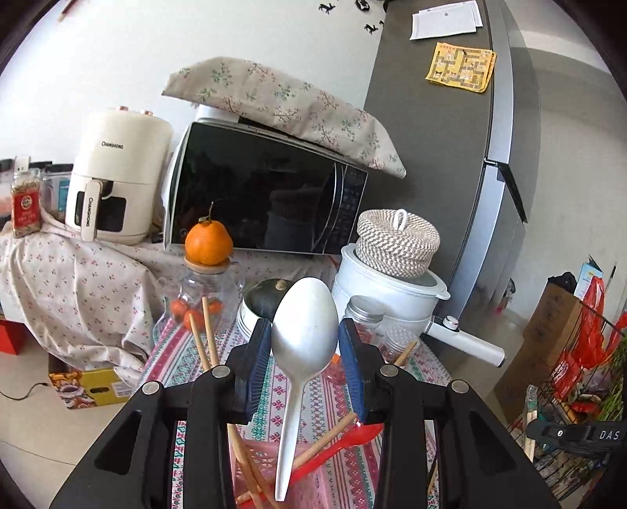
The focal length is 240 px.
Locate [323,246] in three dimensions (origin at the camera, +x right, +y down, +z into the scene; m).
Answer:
(0.044, -0.046, 0.613)

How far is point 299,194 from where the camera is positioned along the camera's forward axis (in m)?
0.526

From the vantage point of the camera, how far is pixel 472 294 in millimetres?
529

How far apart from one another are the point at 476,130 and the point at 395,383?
724mm

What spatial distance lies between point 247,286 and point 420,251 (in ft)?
1.314

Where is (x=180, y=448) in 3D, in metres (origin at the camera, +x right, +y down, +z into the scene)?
(-0.130, 0.190, 0.167)

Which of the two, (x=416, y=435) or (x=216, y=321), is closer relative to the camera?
(x=416, y=435)

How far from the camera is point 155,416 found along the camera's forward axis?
4.9cm

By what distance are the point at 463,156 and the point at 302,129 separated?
0.451m

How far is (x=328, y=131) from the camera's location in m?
0.473

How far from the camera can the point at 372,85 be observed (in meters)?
0.777

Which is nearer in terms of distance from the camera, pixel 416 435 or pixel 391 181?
pixel 416 435

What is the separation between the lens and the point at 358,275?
1.362 ft

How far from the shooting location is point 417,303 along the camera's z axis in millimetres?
382

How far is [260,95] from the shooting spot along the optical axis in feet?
1.196

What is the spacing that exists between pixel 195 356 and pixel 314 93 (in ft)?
1.796

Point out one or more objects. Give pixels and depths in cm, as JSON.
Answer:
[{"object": "orange", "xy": [207, 240], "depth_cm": 35.0}, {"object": "pink basket", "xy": [271, 461], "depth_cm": 15.4}, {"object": "wooden chopsticks", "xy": [250, 466], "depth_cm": 13.5}, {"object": "grey fridge", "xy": [450, 137], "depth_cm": 53.9}, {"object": "microwave", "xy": [266, 203], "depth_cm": 49.7}, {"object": "air fryer", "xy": [117, 172], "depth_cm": 34.3}]

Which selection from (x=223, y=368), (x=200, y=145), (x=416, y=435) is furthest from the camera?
(x=200, y=145)
